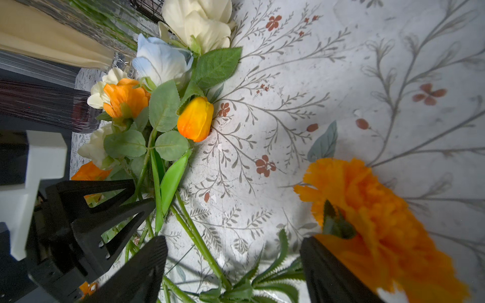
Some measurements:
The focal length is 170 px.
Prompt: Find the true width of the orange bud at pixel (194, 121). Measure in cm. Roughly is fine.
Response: 3

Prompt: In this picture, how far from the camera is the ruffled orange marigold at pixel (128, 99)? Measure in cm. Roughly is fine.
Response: 25

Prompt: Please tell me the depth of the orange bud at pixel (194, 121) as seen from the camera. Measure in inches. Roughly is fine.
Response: 7

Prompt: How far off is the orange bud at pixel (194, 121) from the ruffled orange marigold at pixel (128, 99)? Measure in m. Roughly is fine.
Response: 0.14

